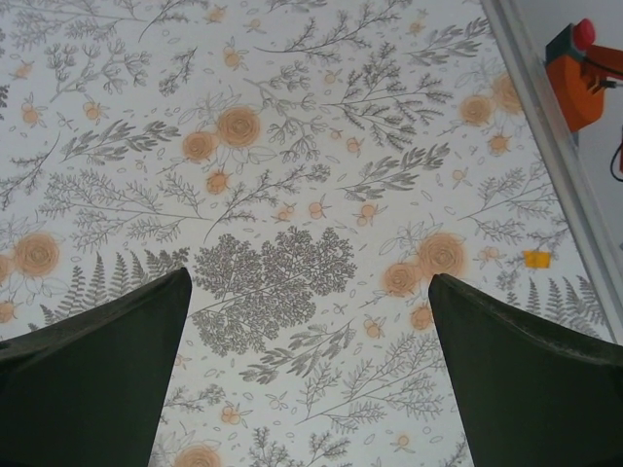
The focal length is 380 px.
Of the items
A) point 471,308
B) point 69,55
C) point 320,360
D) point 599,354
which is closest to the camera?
point 599,354

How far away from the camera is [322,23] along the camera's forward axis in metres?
0.363

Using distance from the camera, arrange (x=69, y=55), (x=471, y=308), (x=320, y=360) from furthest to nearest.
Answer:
1. (x=69, y=55)
2. (x=320, y=360)
3. (x=471, y=308)

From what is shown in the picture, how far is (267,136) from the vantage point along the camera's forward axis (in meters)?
0.353

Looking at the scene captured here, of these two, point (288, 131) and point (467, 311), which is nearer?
point (467, 311)

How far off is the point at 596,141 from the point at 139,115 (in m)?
0.431

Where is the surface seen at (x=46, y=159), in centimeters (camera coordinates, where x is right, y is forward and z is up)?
(-24.7, 35.0, 6.7)

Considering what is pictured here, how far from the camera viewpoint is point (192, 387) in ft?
1.092

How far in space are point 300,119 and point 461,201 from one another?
16.7cm

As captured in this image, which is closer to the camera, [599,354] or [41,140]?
[599,354]

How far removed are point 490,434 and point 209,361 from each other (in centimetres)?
27.9

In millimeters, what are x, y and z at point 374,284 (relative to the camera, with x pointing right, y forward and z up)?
(54, 342, -47)

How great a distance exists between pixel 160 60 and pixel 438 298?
1.131 feet

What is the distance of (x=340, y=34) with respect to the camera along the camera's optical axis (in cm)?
36.3

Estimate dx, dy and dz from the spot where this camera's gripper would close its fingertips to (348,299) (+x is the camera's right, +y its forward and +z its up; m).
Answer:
(0.032, 0.191, -0.041)

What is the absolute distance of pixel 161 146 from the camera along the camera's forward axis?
0.352 m

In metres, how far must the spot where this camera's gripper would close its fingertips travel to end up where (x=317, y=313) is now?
0.197

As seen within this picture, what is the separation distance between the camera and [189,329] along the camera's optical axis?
1.107 feet

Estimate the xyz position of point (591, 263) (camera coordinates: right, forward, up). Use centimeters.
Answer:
(25.5, 34.7, -2.9)

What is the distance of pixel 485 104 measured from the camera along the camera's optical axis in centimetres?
35.7

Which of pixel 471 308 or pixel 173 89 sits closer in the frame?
pixel 471 308

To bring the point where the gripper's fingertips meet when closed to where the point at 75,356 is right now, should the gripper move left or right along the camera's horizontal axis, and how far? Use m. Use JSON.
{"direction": "left", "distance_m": 0.047}

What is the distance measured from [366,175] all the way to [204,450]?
281mm

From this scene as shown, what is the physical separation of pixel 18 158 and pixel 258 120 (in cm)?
22.5

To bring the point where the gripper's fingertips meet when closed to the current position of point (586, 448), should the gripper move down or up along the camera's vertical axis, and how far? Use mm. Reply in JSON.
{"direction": "down", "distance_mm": 19}

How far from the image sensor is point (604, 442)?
0.064 meters

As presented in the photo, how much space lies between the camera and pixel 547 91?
0.371m
